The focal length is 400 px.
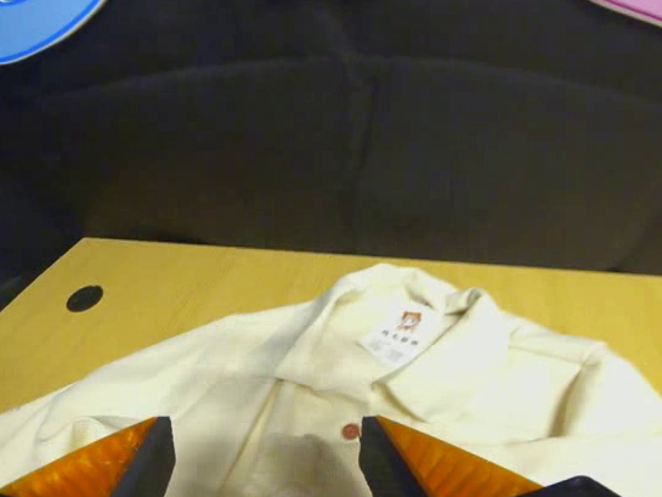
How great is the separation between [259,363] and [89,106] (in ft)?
1.161

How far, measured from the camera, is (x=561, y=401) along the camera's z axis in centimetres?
26.4

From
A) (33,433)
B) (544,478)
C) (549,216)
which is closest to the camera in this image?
(544,478)

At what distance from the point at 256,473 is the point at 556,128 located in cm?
40.5

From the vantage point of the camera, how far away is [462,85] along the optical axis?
296mm

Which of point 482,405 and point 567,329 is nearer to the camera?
point 482,405

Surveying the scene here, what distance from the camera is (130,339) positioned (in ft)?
1.260

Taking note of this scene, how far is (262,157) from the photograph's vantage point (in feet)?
1.270

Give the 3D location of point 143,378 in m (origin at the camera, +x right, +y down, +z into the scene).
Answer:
(-0.165, 0.134, 0.302)

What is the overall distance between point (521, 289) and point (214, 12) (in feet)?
1.499

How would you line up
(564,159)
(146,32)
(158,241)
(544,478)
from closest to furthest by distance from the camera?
(544,478), (146,32), (564,159), (158,241)

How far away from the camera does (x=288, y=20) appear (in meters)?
0.271

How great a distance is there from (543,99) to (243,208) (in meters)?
0.356

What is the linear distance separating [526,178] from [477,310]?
0.157 m

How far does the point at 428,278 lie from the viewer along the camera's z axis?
0.420m

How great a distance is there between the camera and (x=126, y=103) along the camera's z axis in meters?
0.339

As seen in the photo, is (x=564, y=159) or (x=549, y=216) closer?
(x=564, y=159)

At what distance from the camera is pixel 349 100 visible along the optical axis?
1.070ft

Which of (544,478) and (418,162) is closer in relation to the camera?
(544,478)

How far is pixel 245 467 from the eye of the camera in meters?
0.222

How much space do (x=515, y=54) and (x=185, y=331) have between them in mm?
452

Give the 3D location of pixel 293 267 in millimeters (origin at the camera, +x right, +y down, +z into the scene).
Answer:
(-47, 28, 484)

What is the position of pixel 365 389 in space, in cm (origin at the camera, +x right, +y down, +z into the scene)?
(3.2, 13.3, 30.8)
